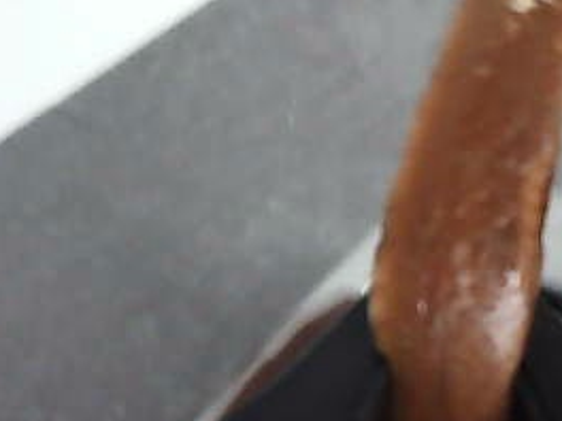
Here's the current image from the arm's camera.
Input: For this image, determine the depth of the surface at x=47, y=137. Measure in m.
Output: 0.679
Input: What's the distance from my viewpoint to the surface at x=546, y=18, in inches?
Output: 4.3
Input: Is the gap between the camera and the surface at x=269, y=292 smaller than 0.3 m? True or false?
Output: False
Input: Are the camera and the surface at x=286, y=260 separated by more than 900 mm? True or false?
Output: False
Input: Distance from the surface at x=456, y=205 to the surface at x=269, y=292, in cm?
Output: 46.1
